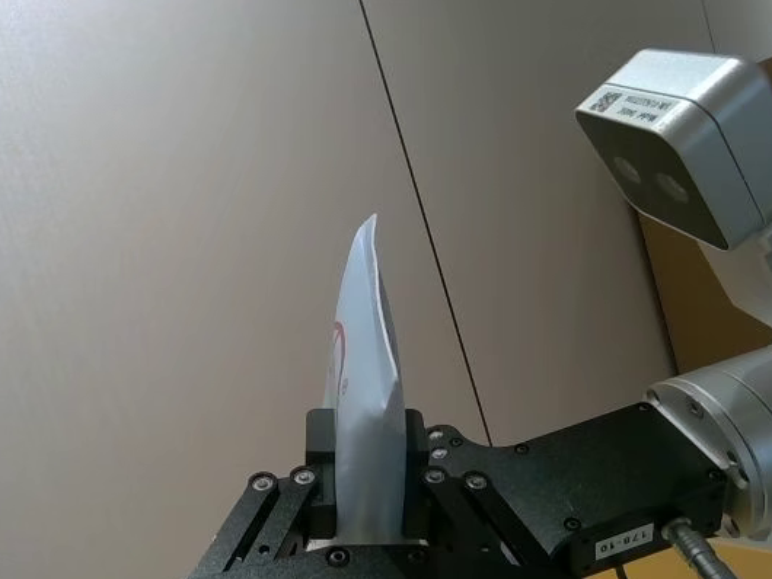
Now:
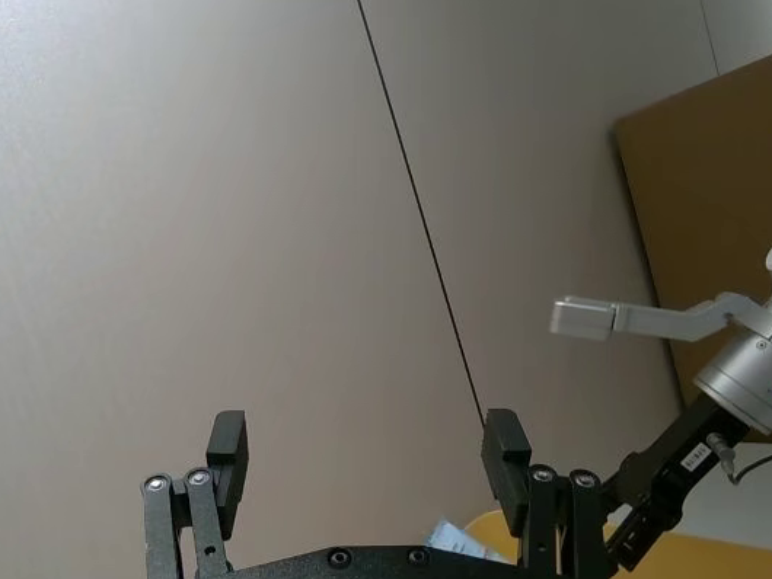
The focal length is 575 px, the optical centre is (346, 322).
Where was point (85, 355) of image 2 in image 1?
[88, 355]
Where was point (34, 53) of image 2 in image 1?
[37, 54]
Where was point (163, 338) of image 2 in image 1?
[166, 337]
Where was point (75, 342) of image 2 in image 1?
[78, 342]
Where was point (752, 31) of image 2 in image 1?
[754, 28]
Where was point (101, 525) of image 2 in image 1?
[105, 523]
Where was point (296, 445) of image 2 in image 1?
[298, 444]
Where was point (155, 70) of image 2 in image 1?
[157, 71]
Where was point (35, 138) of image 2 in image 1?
[39, 140]
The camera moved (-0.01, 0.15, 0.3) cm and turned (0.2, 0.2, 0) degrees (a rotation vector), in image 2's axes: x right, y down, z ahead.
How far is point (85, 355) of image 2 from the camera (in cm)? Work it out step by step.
In image 1: (88, 355)
Lens distortion: small
With the camera's turn undone = (88, 355) rotated by (-0.2, -0.2, 0) degrees = (86, 357)
Shift in y = 357 - 355 = 2 px, too small to triangulate
Depth ~ 40.2 cm
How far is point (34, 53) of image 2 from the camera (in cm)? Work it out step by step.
In image 1: (37, 54)
Lens distortion: small
With the camera's turn undone = (37, 54) rotated by (-0.2, -0.2, 0) degrees = (35, 56)
Shift in y = 56 - 53 = 3 px, too small to triangulate
Depth ~ 40.3 cm
